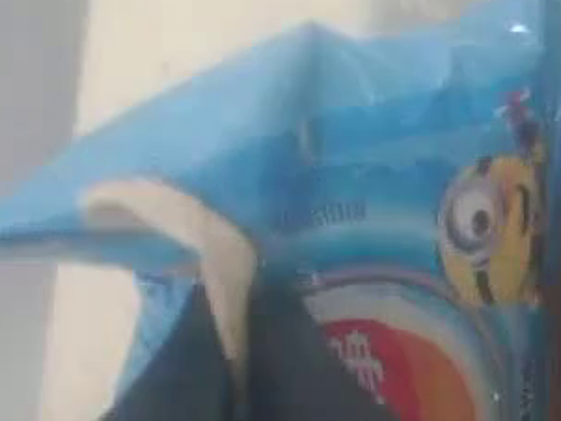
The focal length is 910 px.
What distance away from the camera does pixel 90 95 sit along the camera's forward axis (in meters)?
0.44

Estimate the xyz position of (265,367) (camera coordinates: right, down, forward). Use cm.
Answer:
(-0.2, 1.6, 9.6)

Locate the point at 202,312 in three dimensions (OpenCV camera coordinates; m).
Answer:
(-0.009, 0.012, 0.108)

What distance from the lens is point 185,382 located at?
90mm

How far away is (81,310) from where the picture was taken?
1.487ft

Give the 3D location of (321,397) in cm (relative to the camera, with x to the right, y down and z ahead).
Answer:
(0.4, 1.7, 8.9)

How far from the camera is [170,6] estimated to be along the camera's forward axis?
0.40 m

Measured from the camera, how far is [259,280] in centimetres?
12.2

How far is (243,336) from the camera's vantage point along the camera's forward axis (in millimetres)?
103

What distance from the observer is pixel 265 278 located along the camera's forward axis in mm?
125

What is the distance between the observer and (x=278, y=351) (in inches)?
3.85

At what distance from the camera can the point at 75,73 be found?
1.513 ft
